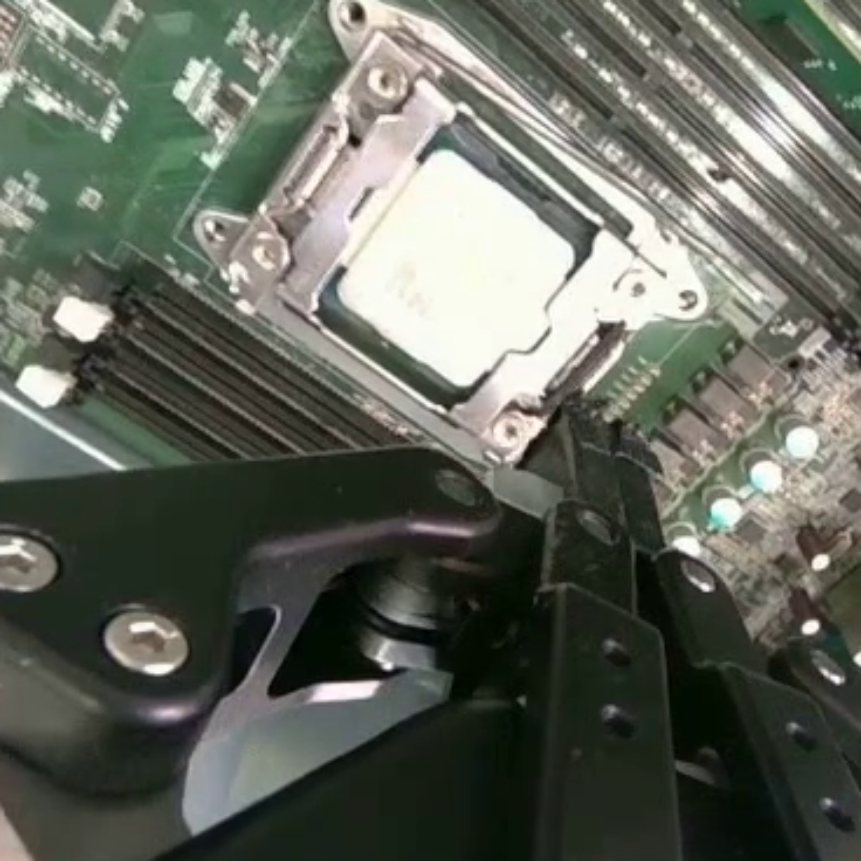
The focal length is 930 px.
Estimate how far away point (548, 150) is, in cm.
19.8
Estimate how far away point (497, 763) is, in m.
0.080
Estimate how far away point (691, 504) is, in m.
0.246
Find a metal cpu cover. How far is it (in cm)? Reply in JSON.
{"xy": [380, 230], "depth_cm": 20.2}
